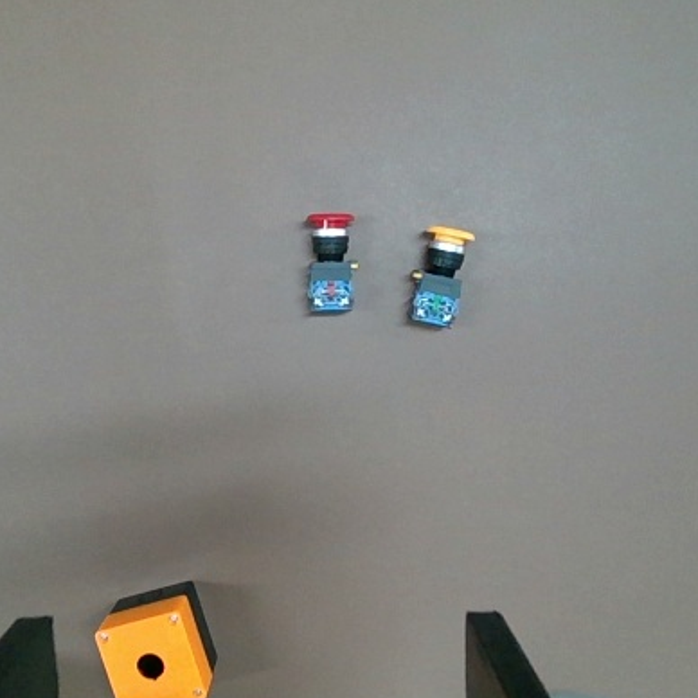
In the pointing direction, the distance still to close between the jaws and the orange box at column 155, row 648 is 364 mm.
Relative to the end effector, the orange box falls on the left.
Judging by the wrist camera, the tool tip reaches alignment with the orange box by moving down.
